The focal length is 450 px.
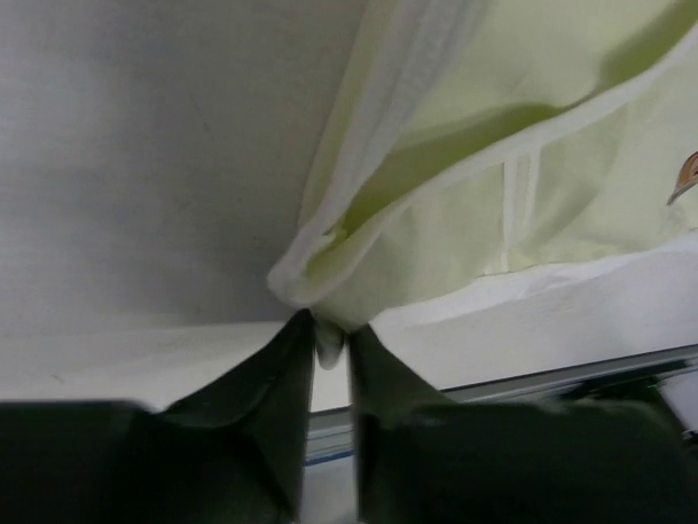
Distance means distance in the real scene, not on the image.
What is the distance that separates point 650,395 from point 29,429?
57.1 cm

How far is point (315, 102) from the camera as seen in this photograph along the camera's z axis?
86mm

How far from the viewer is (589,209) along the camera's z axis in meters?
0.15

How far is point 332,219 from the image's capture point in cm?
11.3

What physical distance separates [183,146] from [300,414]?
0.07m

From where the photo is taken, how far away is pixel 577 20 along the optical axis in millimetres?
93

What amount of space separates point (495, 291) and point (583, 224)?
43 millimetres

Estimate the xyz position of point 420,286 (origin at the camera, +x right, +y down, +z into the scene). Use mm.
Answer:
(24, 8, 155)

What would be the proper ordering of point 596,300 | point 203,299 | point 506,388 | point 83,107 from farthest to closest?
point 506,388, point 596,300, point 203,299, point 83,107

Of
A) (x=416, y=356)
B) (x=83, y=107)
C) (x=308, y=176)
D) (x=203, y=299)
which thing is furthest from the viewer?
(x=416, y=356)

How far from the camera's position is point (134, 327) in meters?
0.12

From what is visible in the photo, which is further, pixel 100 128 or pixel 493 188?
pixel 493 188

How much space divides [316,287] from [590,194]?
0.300 ft

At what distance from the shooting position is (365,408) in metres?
0.07

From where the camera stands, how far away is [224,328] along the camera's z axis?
5.52 inches

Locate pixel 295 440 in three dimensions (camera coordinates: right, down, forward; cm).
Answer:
(-1.2, 3.9, 9.7)

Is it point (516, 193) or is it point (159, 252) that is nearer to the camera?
point (159, 252)

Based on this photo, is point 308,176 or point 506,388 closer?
point 308,176

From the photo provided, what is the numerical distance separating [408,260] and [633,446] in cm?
11.1

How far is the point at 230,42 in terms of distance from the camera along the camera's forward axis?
72 millimetres

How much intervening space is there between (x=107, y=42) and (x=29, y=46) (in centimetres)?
1.0

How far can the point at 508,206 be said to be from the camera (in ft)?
0.44

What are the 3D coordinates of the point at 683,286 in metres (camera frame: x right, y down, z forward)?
(0.202, 0.014, 0.269)
